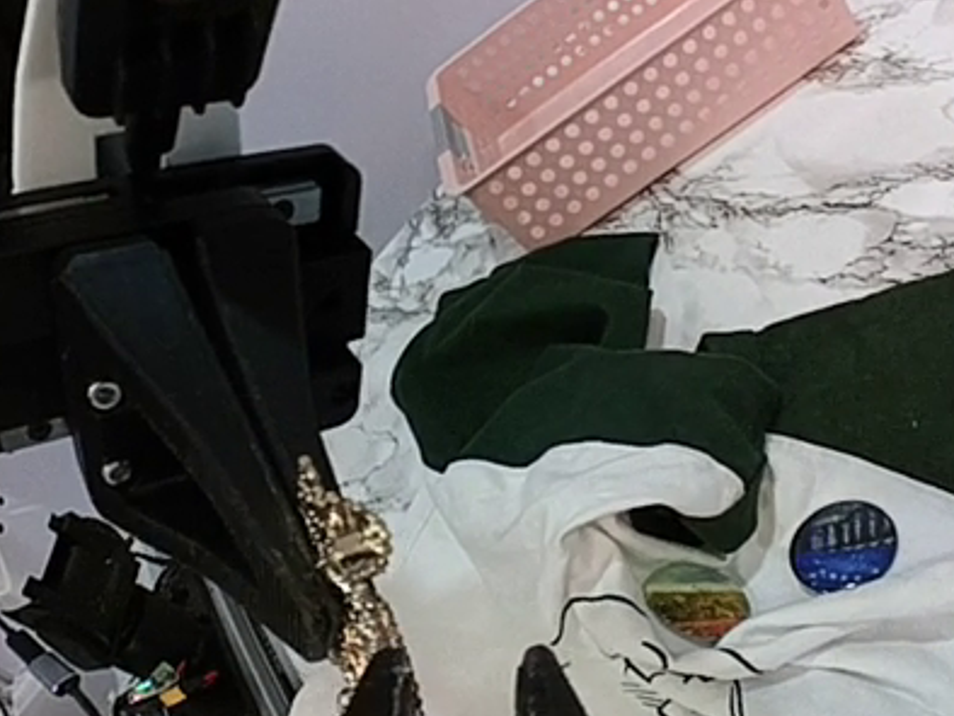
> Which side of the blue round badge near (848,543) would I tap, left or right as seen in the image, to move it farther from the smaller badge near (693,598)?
left
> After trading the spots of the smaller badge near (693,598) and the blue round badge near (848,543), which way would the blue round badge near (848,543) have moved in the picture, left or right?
left
